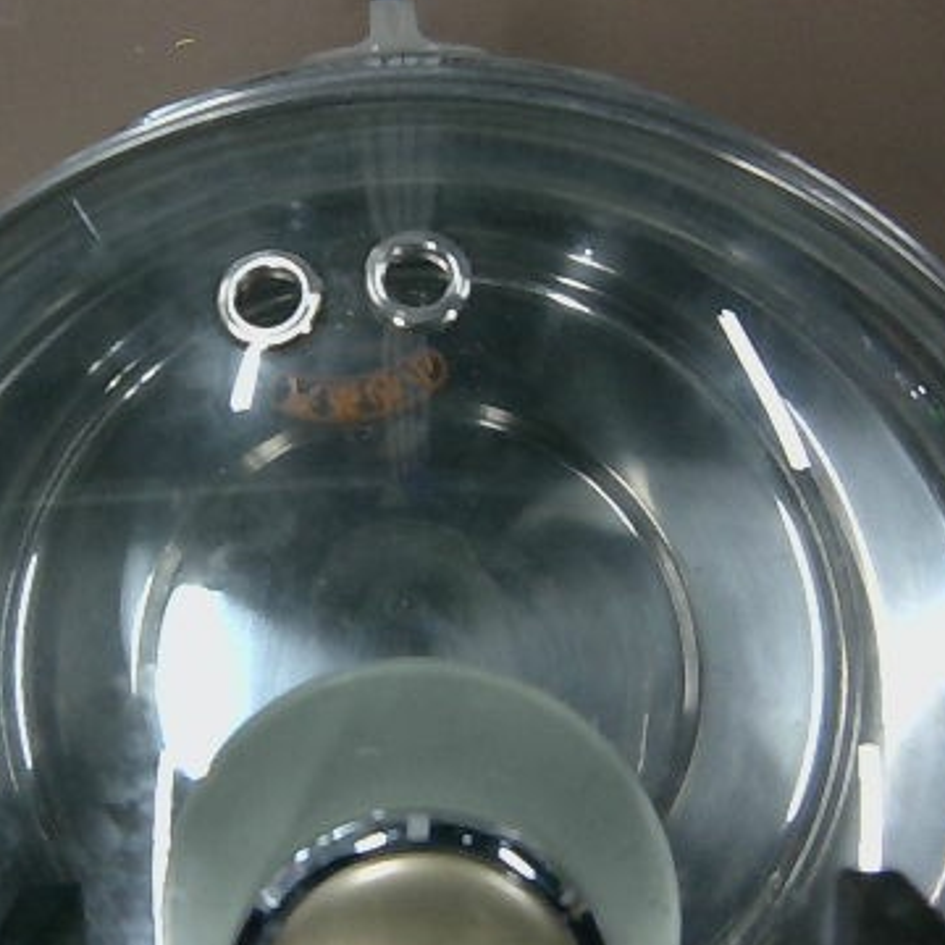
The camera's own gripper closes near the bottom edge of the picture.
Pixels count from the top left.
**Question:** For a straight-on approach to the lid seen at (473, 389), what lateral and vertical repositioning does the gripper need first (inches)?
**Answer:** 0.5 in to the right, then 2.5 in up

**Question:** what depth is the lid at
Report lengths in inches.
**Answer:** About 10.9 in

